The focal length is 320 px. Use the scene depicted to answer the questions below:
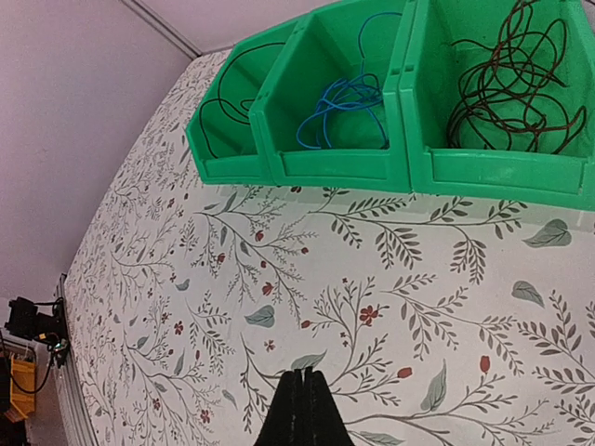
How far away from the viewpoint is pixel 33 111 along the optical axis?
0.56 metres

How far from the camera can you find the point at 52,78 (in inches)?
22.13

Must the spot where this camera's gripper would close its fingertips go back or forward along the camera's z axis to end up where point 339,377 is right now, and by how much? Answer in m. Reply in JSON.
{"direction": "forward", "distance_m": 0.104}

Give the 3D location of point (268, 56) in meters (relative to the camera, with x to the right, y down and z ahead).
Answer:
(-0.037, -0.200, 0.348)

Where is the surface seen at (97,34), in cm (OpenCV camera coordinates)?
(-51.2, -47.3, 59.4)

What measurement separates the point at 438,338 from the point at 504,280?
0.05 metres

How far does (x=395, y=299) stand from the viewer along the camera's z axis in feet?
0.65

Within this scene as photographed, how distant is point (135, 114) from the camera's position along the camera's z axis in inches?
29.37

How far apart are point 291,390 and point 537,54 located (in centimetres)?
29.5

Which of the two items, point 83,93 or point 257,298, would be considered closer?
point 257,298

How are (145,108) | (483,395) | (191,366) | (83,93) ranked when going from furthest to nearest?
(145,108)
(83,93)
(191,366)
(483,395)

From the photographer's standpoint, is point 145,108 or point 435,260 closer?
point 435,260

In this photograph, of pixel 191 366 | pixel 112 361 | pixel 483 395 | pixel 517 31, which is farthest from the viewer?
pixel 112 361

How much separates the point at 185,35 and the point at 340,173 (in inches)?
29.57

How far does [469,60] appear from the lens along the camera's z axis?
23.1 cm

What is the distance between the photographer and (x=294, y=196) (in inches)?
11.62

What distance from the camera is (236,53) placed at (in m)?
0.35

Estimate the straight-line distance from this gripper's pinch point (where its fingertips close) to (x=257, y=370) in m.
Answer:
0.16

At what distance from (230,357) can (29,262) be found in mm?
796

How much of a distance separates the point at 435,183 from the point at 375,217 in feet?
0.21

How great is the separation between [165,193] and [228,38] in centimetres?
41.7

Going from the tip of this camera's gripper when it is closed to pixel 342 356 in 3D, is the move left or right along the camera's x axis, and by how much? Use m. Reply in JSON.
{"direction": "right", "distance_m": 0.029}

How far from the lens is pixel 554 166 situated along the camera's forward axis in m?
0.13

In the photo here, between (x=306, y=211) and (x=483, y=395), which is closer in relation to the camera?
(x=483, y=395)

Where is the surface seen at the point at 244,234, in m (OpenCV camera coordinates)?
(-0.055, 0.013, 0.315)

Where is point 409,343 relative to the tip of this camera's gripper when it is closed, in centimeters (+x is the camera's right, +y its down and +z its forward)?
(6.8, 2.5, 8.8)

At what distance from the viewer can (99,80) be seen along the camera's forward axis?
0.65 meters
